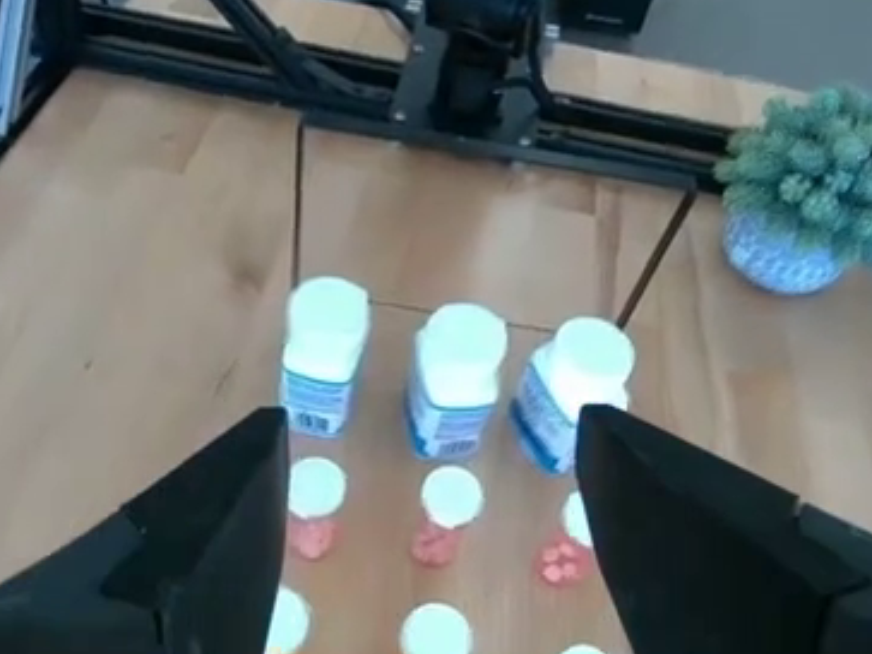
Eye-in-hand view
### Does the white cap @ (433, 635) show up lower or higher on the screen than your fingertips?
In the frame, the white cap @ (433, 635) appears lower than the fingertips.

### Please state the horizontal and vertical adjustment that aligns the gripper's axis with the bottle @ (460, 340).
Move the gripper 2.9 cm right and 9.1 cm down.

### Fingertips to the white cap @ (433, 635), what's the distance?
approx 22.7 cm

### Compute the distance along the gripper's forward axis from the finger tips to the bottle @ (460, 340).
That'd be 25.3 cm.

